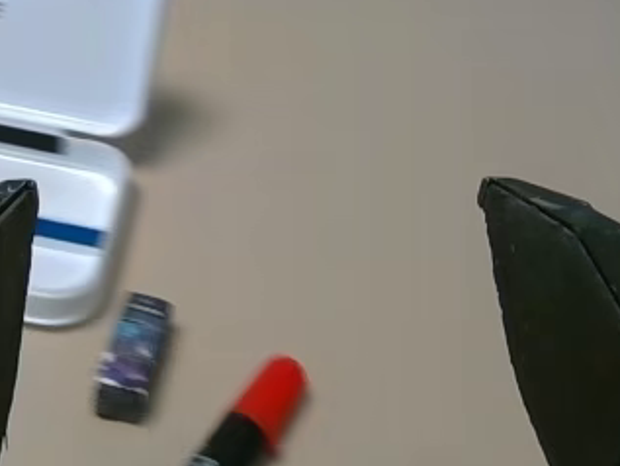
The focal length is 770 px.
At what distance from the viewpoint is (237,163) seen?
0.342 metres

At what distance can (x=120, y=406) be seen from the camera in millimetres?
236

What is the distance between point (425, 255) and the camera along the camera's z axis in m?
0.328

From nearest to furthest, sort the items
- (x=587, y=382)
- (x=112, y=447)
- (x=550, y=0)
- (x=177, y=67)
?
(x=587, y=382) → (x=112, y=447) → (x=177, y=67) → (x=550, y=0)

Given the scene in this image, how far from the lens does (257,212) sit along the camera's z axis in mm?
324

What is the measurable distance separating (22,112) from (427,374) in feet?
0.610

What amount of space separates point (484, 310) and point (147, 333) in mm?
136

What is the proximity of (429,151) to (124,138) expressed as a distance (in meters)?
0.146

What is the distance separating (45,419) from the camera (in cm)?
23.5

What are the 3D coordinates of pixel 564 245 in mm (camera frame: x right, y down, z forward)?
(32, 1, 104)

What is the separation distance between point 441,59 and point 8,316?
0.380 metres

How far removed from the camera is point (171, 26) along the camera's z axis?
41.4 cm

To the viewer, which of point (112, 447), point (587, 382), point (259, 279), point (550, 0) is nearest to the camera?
point (587, 382)

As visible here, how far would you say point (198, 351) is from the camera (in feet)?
0.876

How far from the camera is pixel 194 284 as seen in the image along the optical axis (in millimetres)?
287

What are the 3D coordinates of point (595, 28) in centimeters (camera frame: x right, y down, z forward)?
(18.4, -13.4, 51.9)

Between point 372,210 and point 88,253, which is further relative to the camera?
point 372,210

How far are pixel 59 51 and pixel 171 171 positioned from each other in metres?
0.070

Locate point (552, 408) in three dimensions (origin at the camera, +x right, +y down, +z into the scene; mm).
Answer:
(30, 22, 106)

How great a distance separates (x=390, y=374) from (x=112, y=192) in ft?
0.415

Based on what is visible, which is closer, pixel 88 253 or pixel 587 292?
pixel 587 292

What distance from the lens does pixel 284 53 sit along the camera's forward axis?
0.418m

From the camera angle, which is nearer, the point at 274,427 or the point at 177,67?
the point at 274,427
